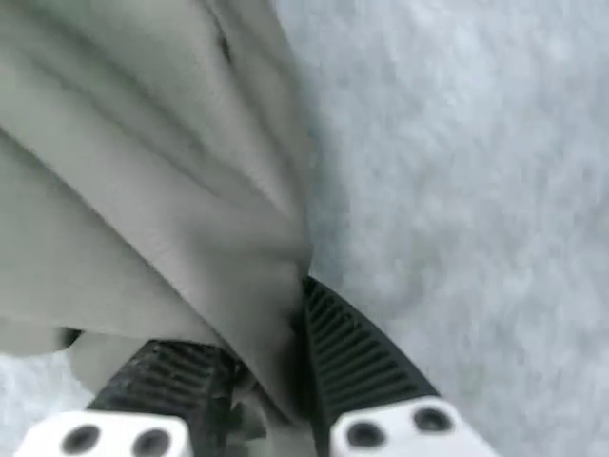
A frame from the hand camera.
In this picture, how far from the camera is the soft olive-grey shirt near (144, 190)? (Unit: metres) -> ~0.097 metres.
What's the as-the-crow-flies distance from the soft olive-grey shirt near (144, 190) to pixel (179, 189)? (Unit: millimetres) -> ~8 millimetres.
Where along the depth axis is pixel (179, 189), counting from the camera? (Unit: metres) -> ~0.101 metres.
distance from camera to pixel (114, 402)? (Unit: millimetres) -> ~81 millimetres.
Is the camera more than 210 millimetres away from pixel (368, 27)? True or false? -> False.
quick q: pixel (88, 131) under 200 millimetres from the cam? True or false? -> True.
